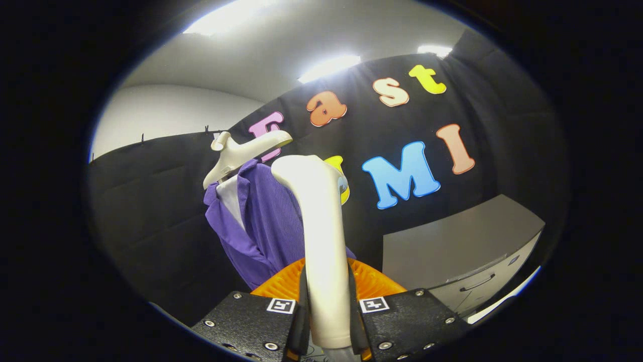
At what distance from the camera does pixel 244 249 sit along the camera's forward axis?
0.35 meters

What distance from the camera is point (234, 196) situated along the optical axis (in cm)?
38.9

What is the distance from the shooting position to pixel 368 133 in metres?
0.78

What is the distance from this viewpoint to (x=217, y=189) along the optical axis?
0.40m

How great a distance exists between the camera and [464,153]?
0.63 metres

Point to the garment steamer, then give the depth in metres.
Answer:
(321,236), 0.116 metres

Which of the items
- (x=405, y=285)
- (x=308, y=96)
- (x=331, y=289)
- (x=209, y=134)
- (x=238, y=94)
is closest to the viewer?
(x=331, y=289)

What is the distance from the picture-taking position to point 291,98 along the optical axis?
85.5 centimetres

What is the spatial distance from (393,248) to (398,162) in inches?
19.08

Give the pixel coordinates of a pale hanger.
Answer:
[241,153]

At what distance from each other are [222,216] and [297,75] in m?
2.94

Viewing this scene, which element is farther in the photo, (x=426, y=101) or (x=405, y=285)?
(x=426, y=101)

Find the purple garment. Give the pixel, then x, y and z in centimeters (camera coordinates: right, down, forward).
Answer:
[261,220], at (-15.3, 8.9, 35.4)

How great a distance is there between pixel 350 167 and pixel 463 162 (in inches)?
24.91

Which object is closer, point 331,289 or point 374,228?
point 331,289

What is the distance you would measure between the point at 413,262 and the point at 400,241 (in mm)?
122

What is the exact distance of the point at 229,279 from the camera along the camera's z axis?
0.72 meters

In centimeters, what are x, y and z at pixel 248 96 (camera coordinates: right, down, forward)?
(-139.8, -184.5, 225.4)

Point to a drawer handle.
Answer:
(478, 284)

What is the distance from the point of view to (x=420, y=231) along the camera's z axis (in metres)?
0.46

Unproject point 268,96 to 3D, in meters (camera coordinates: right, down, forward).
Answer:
(-1.116, -1.971, 2.512)
